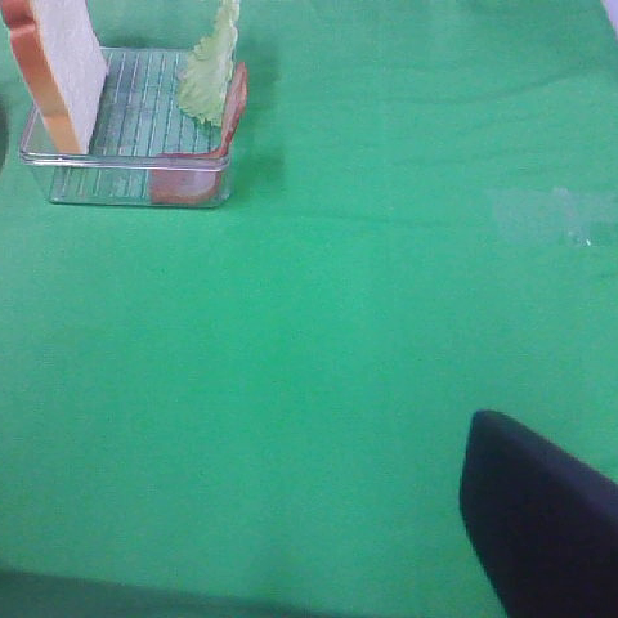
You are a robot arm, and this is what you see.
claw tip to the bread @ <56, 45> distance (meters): 0.350
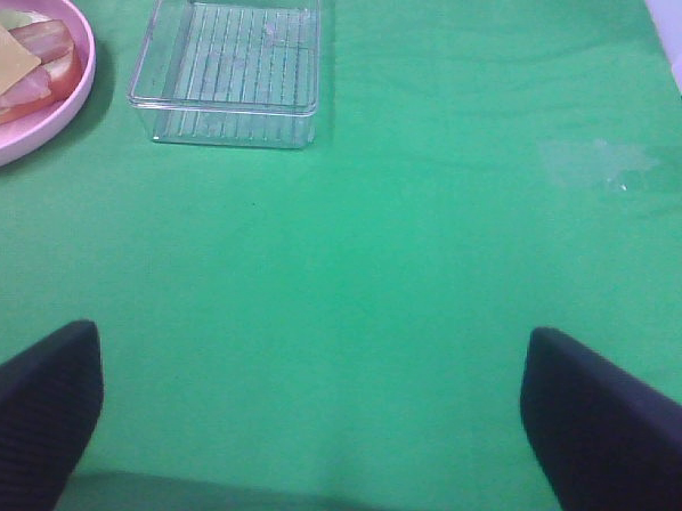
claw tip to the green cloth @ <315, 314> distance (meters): 0.242
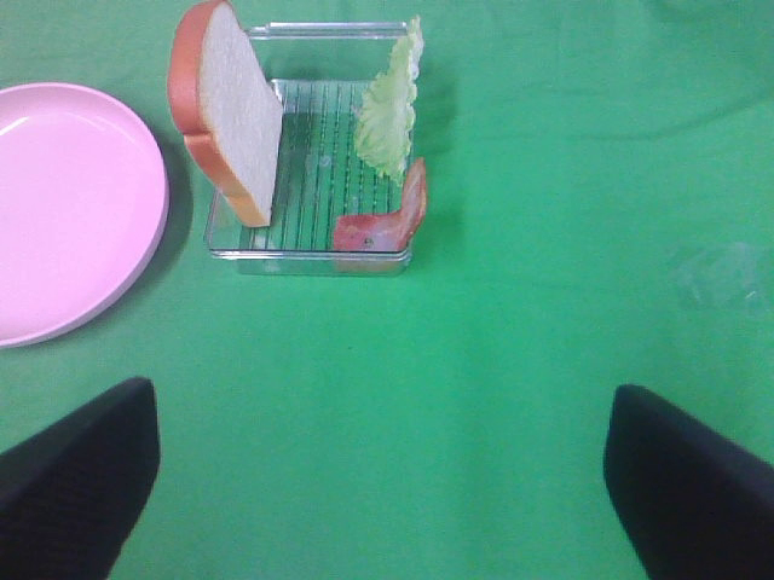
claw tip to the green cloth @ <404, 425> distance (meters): 0.275
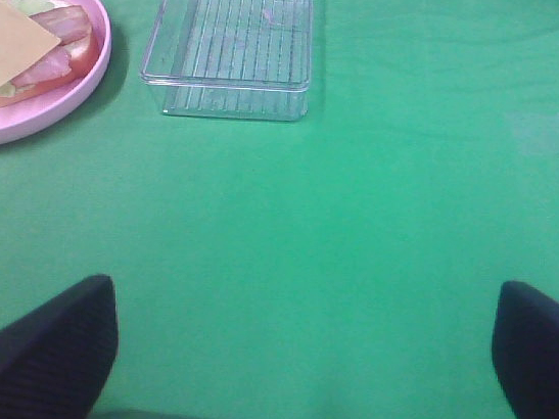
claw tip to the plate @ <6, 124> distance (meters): 0.387
